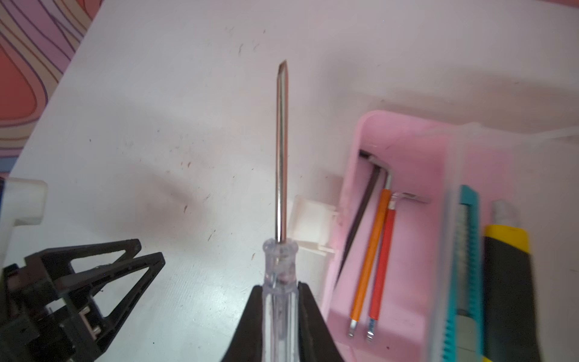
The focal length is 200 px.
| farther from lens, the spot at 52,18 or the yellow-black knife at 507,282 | the spot at 52,18 |
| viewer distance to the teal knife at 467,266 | 17.4 cm |
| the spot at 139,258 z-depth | 19.8 cm |
